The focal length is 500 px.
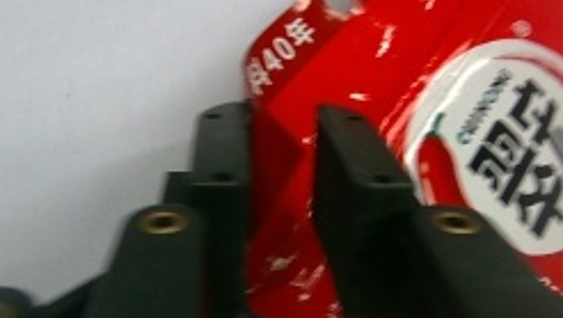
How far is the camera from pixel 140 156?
12.1cm

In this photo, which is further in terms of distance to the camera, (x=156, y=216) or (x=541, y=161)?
(x=541, y=161)

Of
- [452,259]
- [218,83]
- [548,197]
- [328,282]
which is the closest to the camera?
[452,259]

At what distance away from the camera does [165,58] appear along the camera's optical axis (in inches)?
5.53

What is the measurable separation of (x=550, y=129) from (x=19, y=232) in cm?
12.5

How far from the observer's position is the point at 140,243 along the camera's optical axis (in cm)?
6.7

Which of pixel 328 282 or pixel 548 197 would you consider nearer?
pixel 328 282

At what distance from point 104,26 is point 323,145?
0.08 m

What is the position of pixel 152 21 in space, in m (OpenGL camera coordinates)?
(-0.039, 0.041, -0.147)

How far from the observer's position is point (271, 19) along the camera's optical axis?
15.9 cm

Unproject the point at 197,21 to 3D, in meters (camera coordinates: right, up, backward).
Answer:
(-0.026, 0.042, -0.151)

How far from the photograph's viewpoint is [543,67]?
0.13 meters

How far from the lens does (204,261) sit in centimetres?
7.0

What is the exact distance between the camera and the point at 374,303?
0.08 meters

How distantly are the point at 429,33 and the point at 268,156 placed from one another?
0.05 meters

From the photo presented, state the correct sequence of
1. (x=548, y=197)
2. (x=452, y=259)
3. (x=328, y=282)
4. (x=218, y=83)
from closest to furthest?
(x=452, y=259), (x=328, y=282), (x=548, y=197), (x=218, y=83)

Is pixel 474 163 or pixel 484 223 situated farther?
pixel 474 163

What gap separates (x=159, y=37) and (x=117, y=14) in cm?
1.5

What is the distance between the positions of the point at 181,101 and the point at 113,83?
1.9 centimetres

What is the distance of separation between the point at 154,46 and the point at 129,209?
0.05m

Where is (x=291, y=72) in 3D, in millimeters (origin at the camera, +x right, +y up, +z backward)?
(2, 18, -104)

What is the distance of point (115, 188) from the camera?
0.12m

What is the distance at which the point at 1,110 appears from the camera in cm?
11.8
